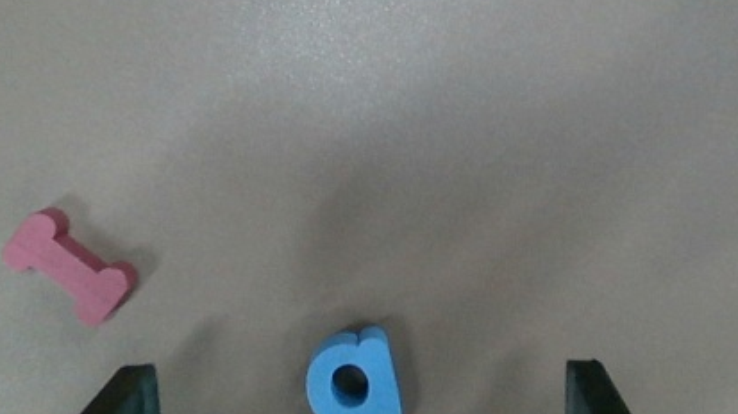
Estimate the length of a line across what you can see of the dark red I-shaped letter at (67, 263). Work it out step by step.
Actual size ~ 3.3 cm
Endpoints: (18, 227), (120, 303)
Apparent size = sqrt((120 - 18)**2 + (303 - 227)**2) = 127 px
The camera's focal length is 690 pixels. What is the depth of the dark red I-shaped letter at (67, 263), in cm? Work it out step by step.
Depth = focal length * actual size / apparent size = 690 * 3.3 / 127 = 17.9 cm
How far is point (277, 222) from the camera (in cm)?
18.7
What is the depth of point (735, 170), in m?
0.19
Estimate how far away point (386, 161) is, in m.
0.19
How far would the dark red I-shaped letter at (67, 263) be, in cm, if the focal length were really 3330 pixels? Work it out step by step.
Depth = focal length * actual size / apparent size = 3330 * 3.3 / 127 = 86.5 cm
